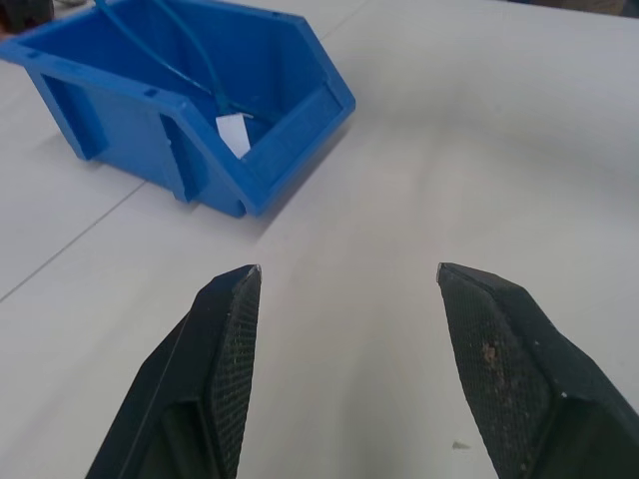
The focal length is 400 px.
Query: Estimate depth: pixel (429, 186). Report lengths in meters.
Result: Looks like 0.27m.
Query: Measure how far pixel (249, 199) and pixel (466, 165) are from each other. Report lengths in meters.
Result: Roughly 0.16m.
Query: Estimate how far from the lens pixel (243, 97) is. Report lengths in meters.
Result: 0.32m from the camera.
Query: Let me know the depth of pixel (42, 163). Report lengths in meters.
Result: Depth: 0.29m.
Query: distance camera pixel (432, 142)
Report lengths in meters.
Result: 0.30m, roughly.
